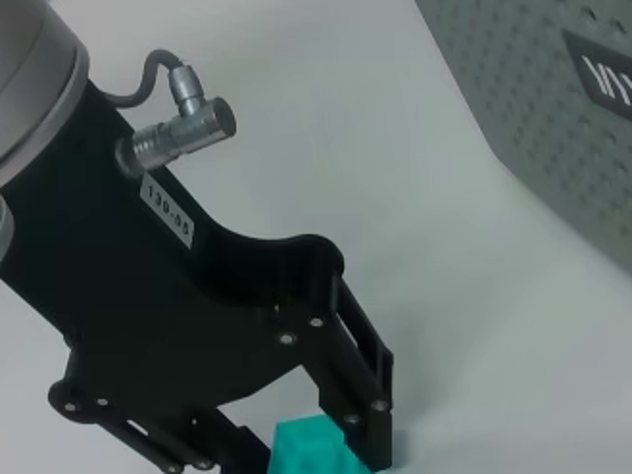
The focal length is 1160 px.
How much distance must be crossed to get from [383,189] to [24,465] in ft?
0.570

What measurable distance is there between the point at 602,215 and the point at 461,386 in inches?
2.80

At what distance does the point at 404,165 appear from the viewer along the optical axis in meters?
0.457

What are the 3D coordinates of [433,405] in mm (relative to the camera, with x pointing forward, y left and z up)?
(366, -37, -53)

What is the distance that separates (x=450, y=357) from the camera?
0.376 meters

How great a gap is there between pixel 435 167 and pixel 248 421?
0.123 m

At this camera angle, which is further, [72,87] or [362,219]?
[362,219]

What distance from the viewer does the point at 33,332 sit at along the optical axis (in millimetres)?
499

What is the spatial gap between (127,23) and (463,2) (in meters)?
0.374

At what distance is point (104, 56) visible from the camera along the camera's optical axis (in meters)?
0.649

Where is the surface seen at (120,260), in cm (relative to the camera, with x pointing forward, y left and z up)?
(26.8, 4.5, -0.5)

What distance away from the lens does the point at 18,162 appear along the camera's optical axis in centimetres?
23.8

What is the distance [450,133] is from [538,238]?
0.079m

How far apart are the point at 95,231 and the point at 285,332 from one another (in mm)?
58

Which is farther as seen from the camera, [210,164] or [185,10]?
[185,10]

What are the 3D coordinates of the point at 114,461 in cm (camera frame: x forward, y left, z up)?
(41.8, 7.3, -8.1)

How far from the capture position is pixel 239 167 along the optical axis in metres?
0.511

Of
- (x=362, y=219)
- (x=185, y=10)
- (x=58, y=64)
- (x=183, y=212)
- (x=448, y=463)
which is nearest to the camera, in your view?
(x=58, y=64)

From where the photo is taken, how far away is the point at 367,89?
507 millimetres

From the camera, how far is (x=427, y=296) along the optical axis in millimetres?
401

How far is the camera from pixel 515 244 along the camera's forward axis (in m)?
0.398

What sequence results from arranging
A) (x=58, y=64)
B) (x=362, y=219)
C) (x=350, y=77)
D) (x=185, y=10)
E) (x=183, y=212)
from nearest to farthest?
(x=58, y=64) < (x=183, y=212) < (x=362, y=219) < (x=350, y=77) < (x=185, y=10)

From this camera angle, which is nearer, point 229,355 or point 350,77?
point 229,355
